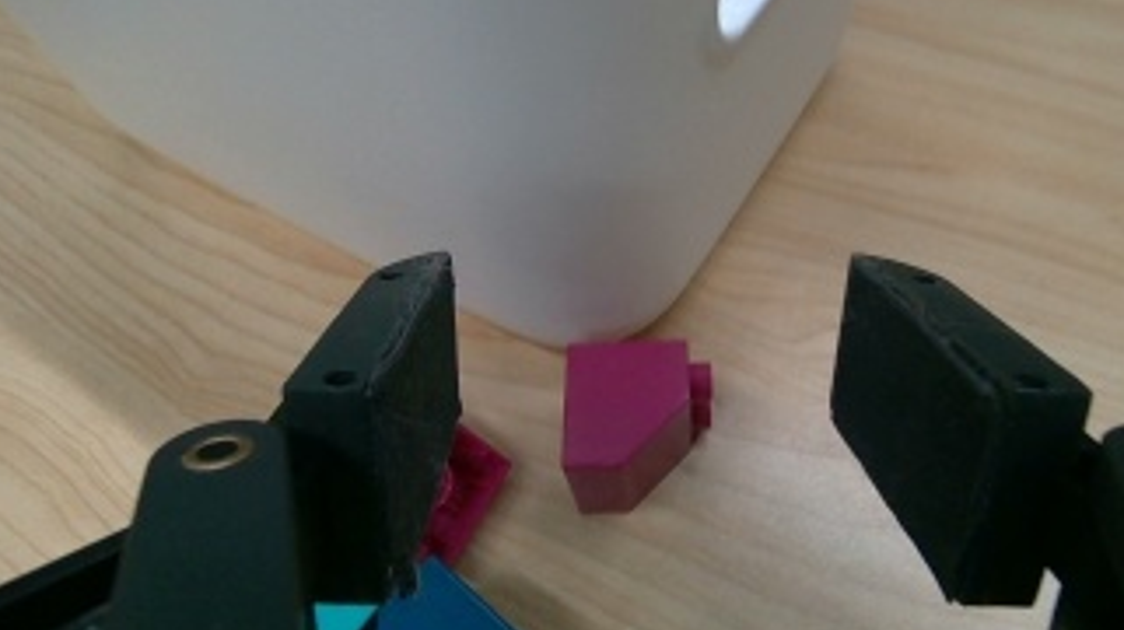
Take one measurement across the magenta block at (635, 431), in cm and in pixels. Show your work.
True span ≈ 4.0 cm
Endpoints: (635, 341), (635, 505)
Apparent span = 505 − 341 = 164 px
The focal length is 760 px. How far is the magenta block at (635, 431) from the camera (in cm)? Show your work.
Distance = focal length × true span / apparent span = 760 × 4.0 / 164 = 18.5 cm
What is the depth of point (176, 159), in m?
0.260
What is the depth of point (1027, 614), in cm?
16.6
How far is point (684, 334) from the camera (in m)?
0.216
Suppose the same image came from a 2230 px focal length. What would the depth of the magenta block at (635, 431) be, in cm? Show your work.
Distance = focal length × true span / apparent span = 2230 × 4.0 / 164 = 54.4 cm
